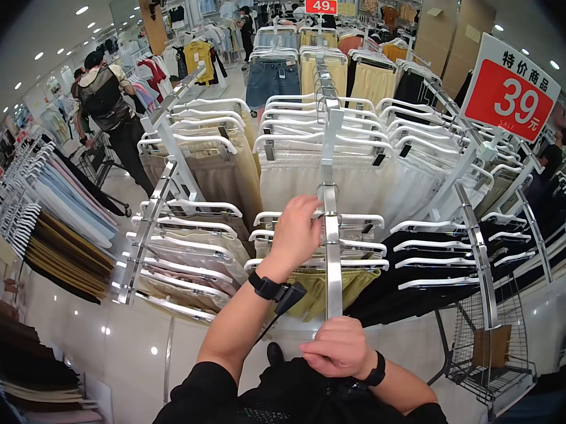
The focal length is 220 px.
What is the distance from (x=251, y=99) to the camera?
160.2 cm

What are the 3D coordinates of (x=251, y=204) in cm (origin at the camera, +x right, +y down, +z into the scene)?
(-10.9, -2.5, 75.7)

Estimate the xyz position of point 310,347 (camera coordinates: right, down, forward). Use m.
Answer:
(0.036, 0.179, 0.246)

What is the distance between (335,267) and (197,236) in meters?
0.432

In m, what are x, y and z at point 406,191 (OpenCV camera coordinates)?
(0.407, -0.071, 0.634)

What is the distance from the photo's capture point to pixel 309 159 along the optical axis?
0.545 m

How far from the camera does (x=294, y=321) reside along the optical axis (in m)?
1.385

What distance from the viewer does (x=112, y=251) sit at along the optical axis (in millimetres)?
1465

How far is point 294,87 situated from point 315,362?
173.1 cm

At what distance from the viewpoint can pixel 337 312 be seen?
1.036ft

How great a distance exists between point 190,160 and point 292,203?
14.70 inches

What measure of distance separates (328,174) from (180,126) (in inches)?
17.54

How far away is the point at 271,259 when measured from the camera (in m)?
0.385

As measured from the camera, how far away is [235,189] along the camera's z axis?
0.663m

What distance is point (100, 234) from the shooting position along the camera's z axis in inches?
53.62

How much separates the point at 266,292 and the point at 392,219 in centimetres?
61.1

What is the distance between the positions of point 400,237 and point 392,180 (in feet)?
0.645

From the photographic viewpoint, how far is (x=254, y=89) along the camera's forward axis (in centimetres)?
156.0
